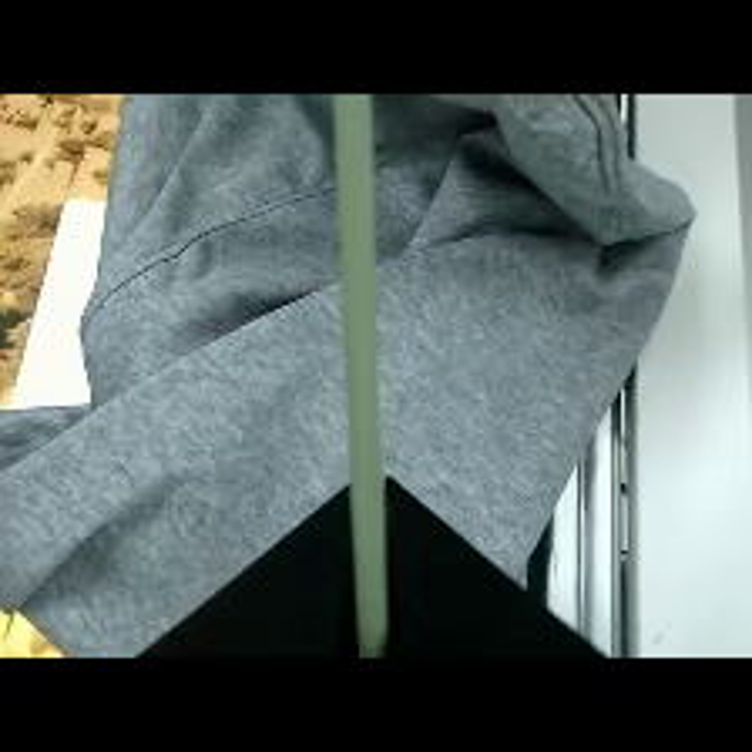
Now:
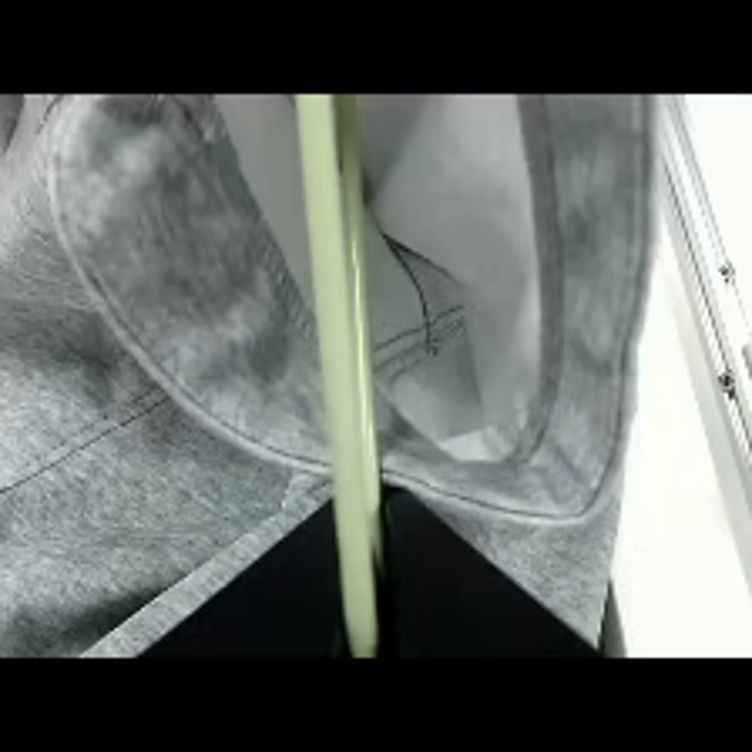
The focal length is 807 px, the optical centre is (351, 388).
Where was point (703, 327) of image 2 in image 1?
out of view
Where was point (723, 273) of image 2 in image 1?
out of view
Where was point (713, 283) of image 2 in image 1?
out of view
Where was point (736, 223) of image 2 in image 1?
out of view
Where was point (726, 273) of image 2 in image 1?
out of view
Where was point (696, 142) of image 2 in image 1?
out of view
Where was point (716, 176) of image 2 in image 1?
out of view
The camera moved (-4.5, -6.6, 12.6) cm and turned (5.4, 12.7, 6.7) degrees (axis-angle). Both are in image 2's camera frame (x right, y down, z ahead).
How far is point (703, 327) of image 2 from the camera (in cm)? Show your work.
In image 1: out of view, so can't triangulate
Estimated depth: about 35.8 cm
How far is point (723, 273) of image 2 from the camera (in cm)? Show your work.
In image 1: out of view, so can't triangulate
Estimated depth: about 36.4 cm
